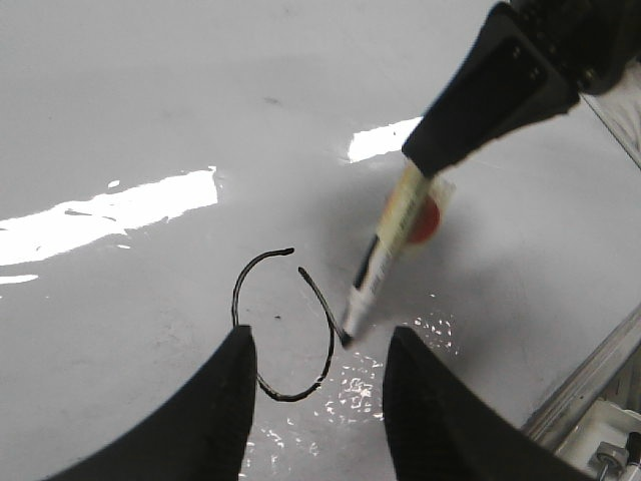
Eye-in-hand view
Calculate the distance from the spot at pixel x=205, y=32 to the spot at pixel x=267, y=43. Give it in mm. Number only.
47
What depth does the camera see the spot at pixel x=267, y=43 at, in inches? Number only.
13.8
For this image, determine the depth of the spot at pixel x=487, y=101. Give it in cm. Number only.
21.4
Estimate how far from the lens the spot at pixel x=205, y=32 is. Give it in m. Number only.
0.321
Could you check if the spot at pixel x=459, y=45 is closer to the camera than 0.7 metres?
Yes.
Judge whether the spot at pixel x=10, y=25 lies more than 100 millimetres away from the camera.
Yes.
